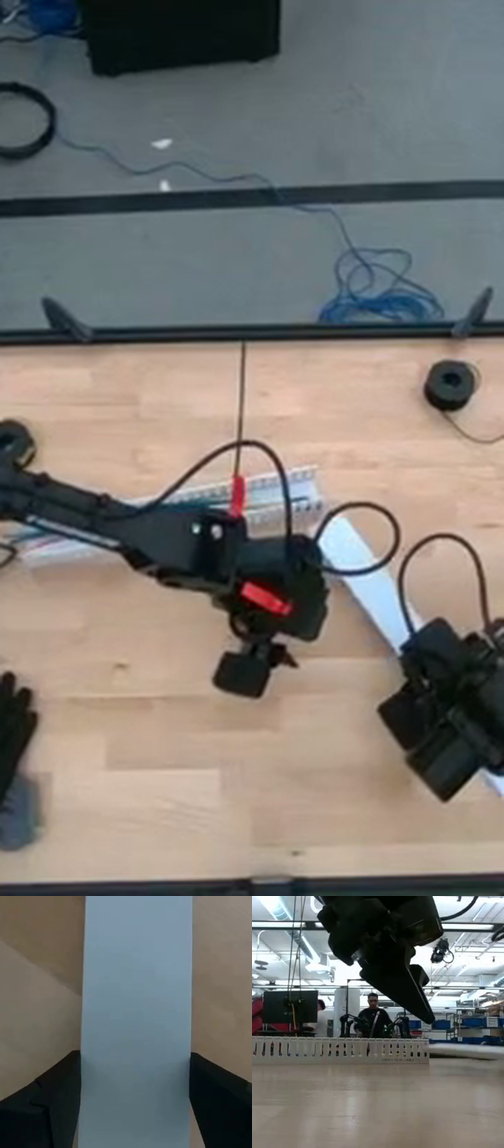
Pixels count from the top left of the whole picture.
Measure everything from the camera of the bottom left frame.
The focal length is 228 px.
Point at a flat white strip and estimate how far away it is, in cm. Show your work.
Position in the image: (138, 980)
Endpoints: (82, 1021), (190, 1022)
Apparent span = sqrt((190 - 82)^2 + (1022 - 1021)^2) = 108 px
Physical span ≈ 4.9 cm
Depth = focal length * physical span / apparent span = 228 * 4.9 / 108 = 10.3 cm
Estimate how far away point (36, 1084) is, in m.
0.07
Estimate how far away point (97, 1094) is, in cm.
9.9
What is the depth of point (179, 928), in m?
0.10
